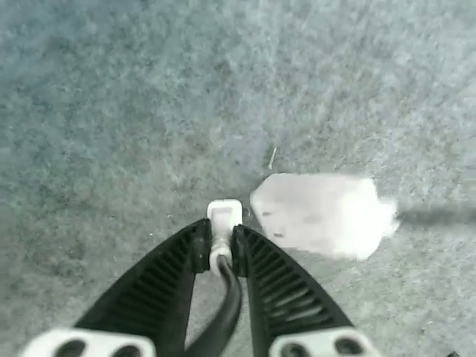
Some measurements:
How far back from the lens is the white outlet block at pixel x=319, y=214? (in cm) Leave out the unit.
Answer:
16.9
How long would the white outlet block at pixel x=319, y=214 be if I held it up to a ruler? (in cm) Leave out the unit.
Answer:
7.9
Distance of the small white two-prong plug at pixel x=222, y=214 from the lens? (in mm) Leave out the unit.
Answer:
155
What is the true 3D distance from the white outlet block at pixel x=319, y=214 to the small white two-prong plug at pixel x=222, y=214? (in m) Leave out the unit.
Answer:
0.050
